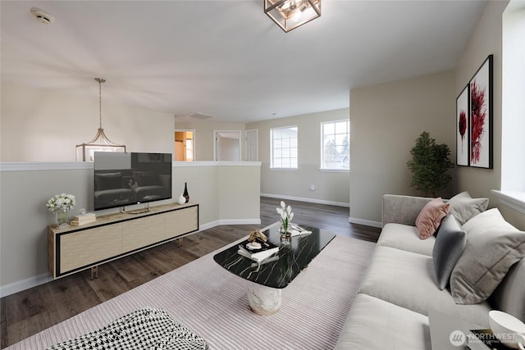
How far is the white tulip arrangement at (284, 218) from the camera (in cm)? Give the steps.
Edge pixels: (281, 200), (289, 231)
True size ≈ 31.9 cm
Size in pixels = √((289 − 281)² + (231 − 200)²) = 32 px
Focal length ≈ 210 px
Distance = focal length × true size / size in pixels = 210 × 31.9 / 32 = 209.3 cm
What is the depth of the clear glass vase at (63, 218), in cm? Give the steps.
Edge pixels: (62, 209), (62, 227)
True size ≈ 17.7 cm
Size in pixels = 227 − 209 = 18 px
Distance = focal length × true size / size in pixels = 210 × 17.7 / 18 = 206.5 cm
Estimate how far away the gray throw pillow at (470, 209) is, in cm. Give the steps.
Edge pixels: (455, 218), (487, 198)
True size ≈ 33.3 cm
Size in pixels = √((487 − 455)² + (218 − 198)²) = 38 px
Distance = focal length × true size / size in pixels = 210 × 33.3 / 38 = 184.0 cm
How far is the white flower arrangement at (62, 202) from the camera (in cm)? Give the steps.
Edge pixels: (46, 204), (75, 200)
True size ≈ 29.1 cm
Size in pixels = √((75 − 46)² + (204 − 200)²) = 29 px
Distance = focal length × true size / size in pixels = 210 × 29.1 / 29 = 210.7 cm
